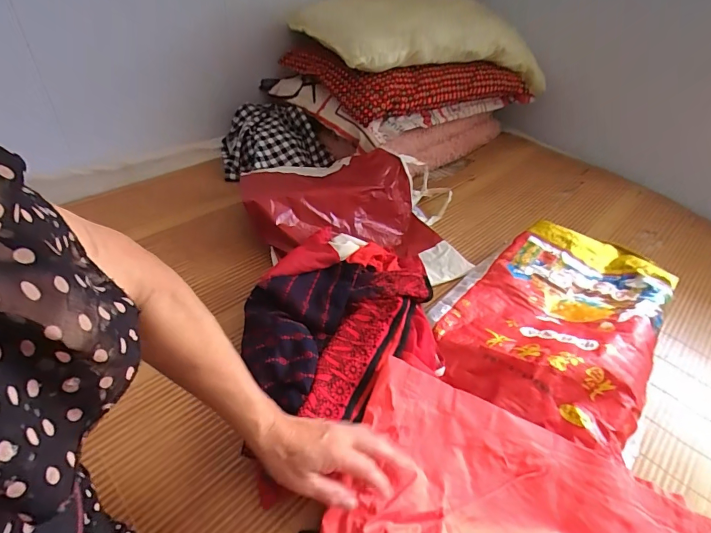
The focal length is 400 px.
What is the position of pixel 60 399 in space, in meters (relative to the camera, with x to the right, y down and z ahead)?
(-0.113, 0.051, 0.154)

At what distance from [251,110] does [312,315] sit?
678mm

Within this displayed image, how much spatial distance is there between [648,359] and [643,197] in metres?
0.671

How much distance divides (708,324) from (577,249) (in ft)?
0.855

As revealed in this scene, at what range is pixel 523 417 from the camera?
49.5cm

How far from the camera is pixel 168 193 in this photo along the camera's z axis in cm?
85.4

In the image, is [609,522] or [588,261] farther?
[588,261]

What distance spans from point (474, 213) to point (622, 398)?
513 millimetres

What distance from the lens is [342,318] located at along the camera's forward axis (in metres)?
0.582

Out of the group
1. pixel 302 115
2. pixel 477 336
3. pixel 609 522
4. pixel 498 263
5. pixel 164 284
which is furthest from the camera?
pixel 302 115

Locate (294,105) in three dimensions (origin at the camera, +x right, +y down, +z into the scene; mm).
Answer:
(-151, -400, 1000)

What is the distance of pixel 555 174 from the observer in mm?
1064

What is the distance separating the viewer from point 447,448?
0.467 metres

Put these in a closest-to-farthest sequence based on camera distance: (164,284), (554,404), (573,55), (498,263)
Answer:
(164,284)
(554,404)
(498,263)
(573,55)

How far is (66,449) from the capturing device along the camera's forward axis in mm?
152

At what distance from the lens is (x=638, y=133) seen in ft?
4.634

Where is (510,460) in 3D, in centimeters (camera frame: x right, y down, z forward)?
(17.8, 22.3, 46.2)

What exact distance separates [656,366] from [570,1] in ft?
2.861

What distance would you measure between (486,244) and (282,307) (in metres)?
0.495

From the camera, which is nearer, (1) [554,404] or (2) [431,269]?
(1) [554,404]

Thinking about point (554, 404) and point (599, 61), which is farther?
point (599, 61)

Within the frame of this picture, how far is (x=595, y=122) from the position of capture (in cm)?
137.3

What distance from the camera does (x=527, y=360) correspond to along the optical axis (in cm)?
53.4
